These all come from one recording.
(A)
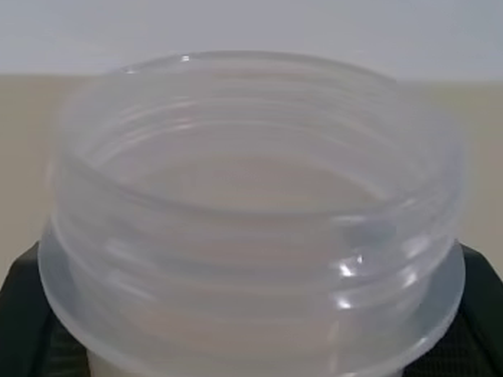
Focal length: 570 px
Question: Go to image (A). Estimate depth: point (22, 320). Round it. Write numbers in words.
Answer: six centimetres

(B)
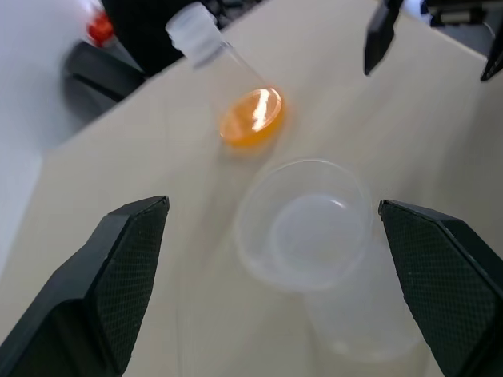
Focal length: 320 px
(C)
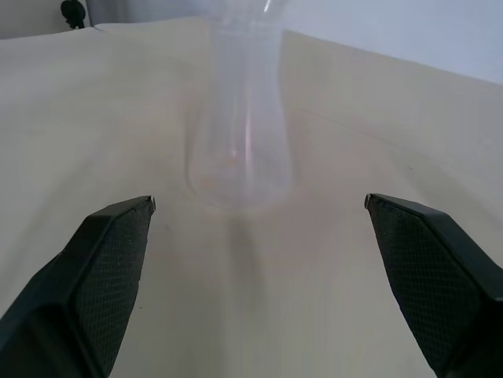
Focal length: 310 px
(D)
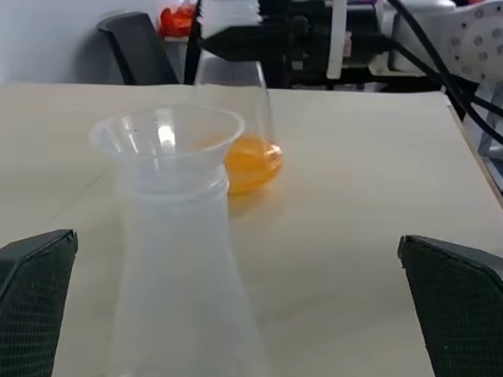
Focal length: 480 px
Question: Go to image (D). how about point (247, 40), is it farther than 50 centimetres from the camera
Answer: no

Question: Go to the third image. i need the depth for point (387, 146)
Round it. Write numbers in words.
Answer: thirty-six centimetres

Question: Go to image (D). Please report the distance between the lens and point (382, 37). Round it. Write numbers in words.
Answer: thirty-six centimetres

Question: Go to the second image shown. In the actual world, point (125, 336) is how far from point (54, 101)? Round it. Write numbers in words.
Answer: one hundred three centimetres

